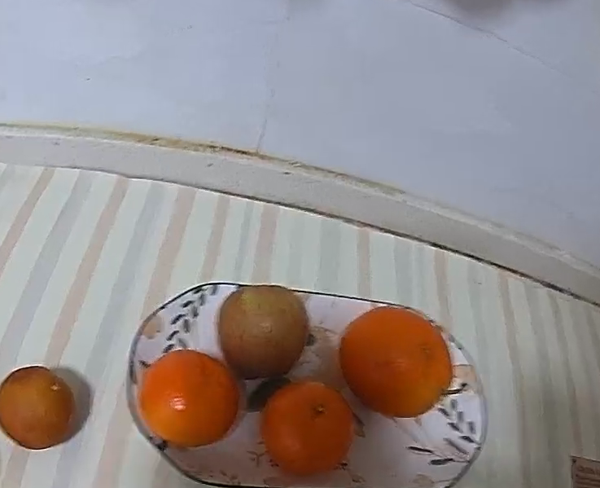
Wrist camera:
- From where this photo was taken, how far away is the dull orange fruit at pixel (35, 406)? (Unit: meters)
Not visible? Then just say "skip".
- About 0.259 m.
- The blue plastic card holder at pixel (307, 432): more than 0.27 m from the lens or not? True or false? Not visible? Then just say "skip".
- skip
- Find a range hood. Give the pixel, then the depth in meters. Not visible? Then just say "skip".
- skip
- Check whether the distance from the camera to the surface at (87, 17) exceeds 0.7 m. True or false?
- False.
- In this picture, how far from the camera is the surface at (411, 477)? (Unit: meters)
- About 0.329 m.
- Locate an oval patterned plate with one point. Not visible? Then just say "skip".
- (458, 455)
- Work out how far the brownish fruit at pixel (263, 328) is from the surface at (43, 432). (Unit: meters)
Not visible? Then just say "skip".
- About 0.157 m.
